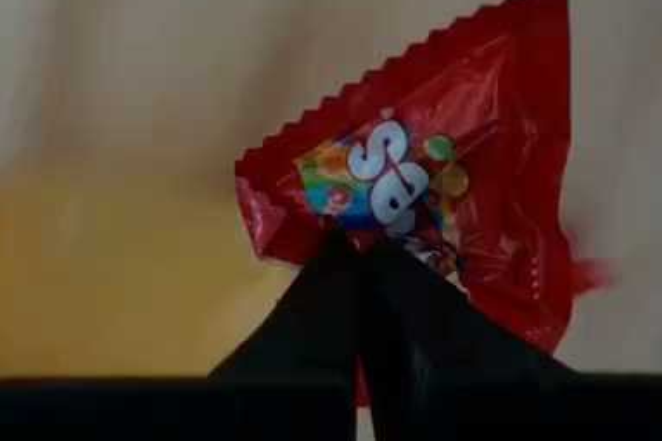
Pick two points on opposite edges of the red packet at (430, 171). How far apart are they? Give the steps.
Real size ~ 6.0 cm
Edge pixels: (237, 176), (562, 169)
Size in the image = sqrt((562 - 237)**2 + (176 - 169)**2) = 325 px
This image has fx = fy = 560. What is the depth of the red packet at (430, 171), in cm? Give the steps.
Depth = focal length * real size / size in the image = 560 * 6.0 / 325 = 10.3 cm
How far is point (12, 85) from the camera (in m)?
0.22
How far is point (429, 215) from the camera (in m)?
0.10
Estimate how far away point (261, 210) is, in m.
0.11
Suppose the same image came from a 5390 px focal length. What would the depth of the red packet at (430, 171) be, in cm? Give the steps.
Depth = focal length * real size / size in the image = 5390 * 6.0 / 325 = 99.5 cm
